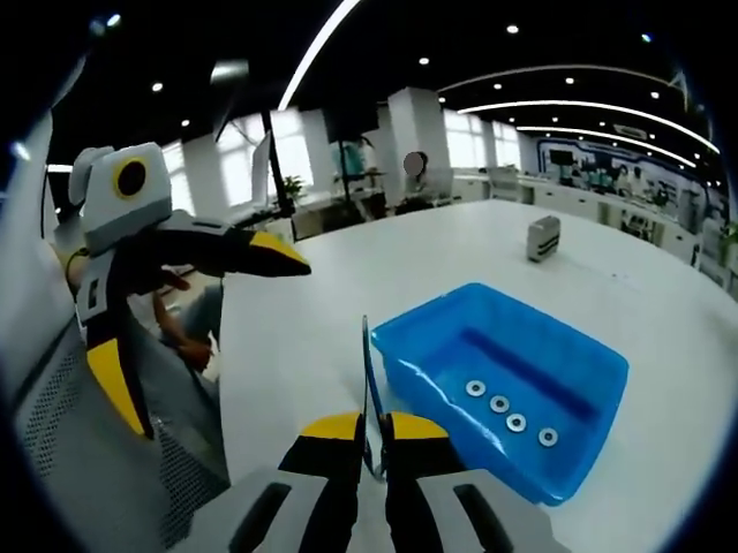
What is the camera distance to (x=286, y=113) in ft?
10.549

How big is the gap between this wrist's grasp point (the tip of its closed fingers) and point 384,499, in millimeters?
63

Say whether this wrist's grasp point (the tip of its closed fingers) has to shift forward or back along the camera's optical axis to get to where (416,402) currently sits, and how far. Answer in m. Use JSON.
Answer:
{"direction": "forward", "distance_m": 0.029}

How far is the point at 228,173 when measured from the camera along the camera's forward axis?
3.191m

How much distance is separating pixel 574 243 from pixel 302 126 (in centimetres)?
455.0

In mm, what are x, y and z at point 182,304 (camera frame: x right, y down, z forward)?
(-857, 38, 861)

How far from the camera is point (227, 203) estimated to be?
3367 millimetres

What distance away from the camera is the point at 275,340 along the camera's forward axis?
0.889ft

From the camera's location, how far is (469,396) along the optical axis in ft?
0.546

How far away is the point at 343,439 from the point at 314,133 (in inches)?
187.28

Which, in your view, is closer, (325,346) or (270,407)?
(270,407)

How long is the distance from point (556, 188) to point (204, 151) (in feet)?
16.441

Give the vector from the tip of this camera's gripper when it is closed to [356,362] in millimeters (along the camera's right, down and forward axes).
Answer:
(-19, 1, 100)

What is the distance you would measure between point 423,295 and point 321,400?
191 mm

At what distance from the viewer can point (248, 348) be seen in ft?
0.857

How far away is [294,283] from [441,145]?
4347mm

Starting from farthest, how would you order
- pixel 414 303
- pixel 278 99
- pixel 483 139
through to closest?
pixel 483 139 → pixel 278 99 → pixel 414 303

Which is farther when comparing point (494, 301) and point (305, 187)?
point (305, 187)

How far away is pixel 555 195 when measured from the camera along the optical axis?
184.5cm

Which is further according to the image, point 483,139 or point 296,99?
point 483,139

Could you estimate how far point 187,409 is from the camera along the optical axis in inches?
6.00

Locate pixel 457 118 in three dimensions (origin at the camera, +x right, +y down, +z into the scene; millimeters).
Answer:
(1874, -3939, 4084)

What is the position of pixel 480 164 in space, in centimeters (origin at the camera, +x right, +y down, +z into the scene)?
(252.6, -309.5, 469.9)

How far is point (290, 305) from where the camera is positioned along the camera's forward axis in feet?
1.122

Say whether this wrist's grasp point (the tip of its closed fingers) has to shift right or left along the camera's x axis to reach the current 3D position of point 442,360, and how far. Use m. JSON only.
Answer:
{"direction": "right", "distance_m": 0.058}

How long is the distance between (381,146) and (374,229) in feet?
14.236

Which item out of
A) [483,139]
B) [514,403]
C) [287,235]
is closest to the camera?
[514,403]
